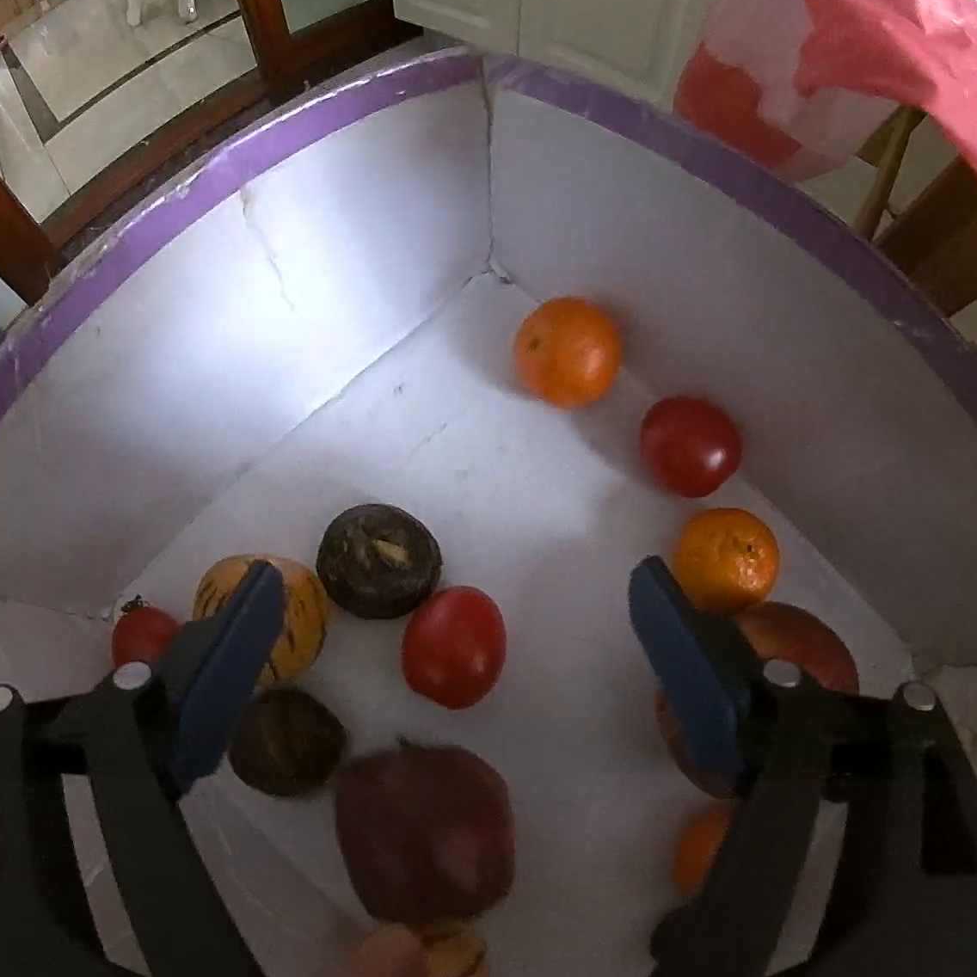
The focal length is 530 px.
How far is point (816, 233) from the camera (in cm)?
10.3
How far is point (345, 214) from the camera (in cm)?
15.3
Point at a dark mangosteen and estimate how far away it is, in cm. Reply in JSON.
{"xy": [377, 562], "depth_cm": 16.0}
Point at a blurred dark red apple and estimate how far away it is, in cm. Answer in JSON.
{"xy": [426, 832], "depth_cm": 11.0}
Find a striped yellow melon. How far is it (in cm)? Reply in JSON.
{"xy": [298, 603], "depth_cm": 14.7}
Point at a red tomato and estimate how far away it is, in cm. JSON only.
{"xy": [451, 645], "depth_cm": 14.9}
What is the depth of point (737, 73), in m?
0.09
